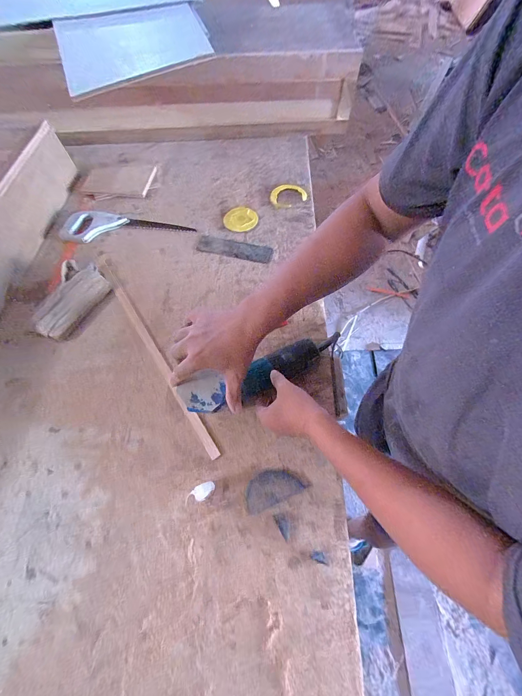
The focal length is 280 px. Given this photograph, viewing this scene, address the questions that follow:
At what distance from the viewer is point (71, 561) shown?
17.33 inches

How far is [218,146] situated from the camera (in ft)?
3.000

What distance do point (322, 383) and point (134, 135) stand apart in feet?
3.348

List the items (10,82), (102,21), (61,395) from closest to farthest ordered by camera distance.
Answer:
(61,395) → (102,21) → (10,82)

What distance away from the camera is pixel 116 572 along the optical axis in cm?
43.8

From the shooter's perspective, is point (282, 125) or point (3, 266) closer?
point (3, 266)

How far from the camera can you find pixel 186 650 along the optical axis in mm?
393

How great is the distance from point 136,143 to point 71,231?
1.377 ft

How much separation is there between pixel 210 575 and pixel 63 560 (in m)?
0.237

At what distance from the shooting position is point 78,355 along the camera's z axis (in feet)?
1.998

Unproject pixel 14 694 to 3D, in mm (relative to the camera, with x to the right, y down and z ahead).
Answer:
(-336, 472, 379)

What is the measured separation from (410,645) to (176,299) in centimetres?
141.6

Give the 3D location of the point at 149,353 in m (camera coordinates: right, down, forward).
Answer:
(-0.243, 0.012, 0.604)

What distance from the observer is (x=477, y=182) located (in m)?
0.205

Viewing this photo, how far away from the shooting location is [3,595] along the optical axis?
42.9 centimetres

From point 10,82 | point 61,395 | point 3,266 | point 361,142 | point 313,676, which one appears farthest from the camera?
point 361,142

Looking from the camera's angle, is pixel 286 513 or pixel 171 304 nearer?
pixel 286 513

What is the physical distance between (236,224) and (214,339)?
1.632 ft

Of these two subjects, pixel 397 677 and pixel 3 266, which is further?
pixel 397 677

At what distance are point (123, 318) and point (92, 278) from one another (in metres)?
0.133

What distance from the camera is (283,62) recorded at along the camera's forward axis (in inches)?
31.21

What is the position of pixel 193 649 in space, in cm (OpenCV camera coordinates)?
(-9.6, 42.8, 39.4)

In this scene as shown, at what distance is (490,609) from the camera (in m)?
0.225
